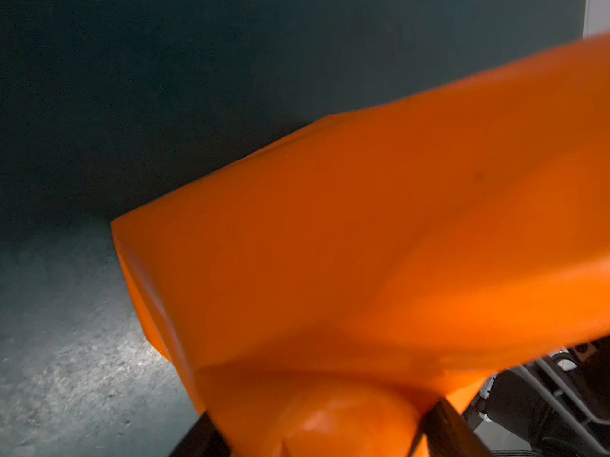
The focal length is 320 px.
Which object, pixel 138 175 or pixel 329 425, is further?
pixel 138 175

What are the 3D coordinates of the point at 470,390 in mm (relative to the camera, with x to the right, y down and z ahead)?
(45, 42, 83)

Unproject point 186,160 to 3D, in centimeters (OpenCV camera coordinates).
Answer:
(-5.9, -3.2, 16.8)

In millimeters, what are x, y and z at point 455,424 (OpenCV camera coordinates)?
(35, 42, 70)

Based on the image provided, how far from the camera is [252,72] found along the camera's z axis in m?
0.181

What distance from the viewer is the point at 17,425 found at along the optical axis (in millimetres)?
145

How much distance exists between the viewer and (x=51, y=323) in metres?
0.147

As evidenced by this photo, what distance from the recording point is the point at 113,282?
15.8 centimetres

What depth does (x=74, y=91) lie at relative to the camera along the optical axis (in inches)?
5.60

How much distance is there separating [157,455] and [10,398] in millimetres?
74

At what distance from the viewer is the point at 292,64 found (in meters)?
0.193

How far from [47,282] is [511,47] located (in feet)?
1.385

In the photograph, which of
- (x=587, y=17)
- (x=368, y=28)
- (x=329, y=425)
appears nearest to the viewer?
(x=329, y=425)

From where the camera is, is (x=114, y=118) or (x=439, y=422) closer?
(x=439, y=422)

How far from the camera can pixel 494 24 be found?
0.994ft

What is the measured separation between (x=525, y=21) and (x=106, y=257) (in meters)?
0.435

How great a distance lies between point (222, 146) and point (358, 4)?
130 millimetres

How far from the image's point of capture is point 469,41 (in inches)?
11.16

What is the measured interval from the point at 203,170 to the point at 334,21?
12.2 centimetres

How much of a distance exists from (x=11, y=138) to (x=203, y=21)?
3.70 inches

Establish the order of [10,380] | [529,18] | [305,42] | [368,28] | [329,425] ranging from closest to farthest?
[329,425]
[10,380]
[305,42]
[368,28]
[529,18]

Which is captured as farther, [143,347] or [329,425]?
[143,347]

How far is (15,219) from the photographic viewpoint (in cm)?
13.7
